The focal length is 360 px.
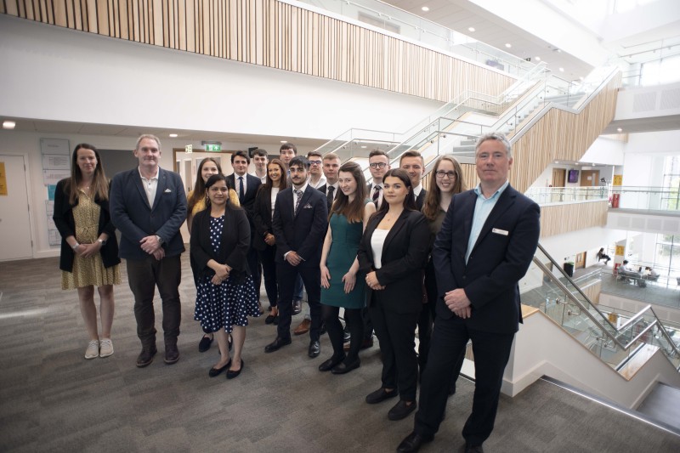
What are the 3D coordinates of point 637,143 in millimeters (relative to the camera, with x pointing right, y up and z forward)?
(15900, 4458, 19516)

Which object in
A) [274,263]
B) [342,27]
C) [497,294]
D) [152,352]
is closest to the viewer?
[497,294]

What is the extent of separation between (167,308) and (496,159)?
290 cm

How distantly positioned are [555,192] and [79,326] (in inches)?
476

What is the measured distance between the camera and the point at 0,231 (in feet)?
24.1

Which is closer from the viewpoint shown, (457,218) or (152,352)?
(457,218)

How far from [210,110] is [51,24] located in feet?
8.84

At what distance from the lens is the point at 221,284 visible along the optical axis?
2.99 meters

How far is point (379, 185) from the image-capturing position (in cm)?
345

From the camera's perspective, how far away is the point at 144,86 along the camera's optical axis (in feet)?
22.1

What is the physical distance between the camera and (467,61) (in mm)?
12062

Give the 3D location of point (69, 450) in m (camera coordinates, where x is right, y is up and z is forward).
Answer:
(-1.65, -1.36, 2.22)

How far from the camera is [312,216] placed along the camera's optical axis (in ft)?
11.0

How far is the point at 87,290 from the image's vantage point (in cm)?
336

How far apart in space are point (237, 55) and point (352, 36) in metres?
3.26

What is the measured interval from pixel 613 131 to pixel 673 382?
10.6 m

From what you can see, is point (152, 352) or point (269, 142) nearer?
point (152, 352)

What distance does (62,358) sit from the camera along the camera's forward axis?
3342 mm

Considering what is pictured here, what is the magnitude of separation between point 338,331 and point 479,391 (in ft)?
4.10

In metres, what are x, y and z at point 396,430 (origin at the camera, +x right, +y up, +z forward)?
(0.37, -1.34, 2.39)

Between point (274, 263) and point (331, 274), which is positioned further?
point (274, 263)

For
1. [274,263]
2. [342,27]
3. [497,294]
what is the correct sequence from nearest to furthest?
[497,294], [274,263], [342,27]

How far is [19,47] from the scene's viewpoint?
18.4 feet
